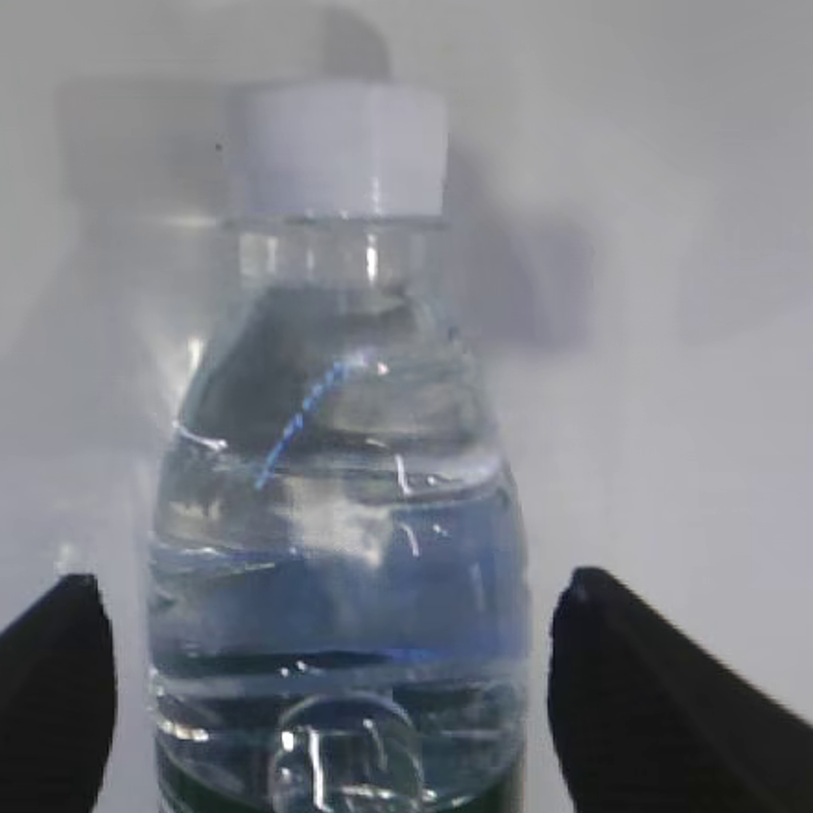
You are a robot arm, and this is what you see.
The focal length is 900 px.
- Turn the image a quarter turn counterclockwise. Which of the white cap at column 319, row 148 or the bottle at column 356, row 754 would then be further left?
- the white cap
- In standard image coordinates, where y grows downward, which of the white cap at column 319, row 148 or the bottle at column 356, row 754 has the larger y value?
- the bottle
